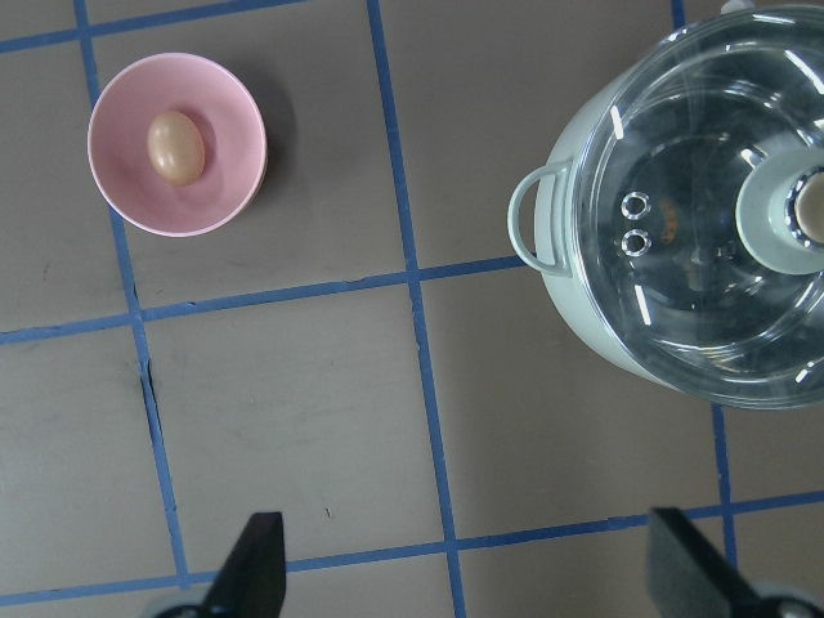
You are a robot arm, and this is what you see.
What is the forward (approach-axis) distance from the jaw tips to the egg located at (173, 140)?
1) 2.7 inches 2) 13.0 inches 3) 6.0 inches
2
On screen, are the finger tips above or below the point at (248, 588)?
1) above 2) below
1
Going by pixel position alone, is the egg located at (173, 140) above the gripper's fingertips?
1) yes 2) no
1
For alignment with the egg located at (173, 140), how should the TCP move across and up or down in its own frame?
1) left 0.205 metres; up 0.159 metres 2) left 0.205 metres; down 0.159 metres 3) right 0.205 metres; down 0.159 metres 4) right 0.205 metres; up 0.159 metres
1
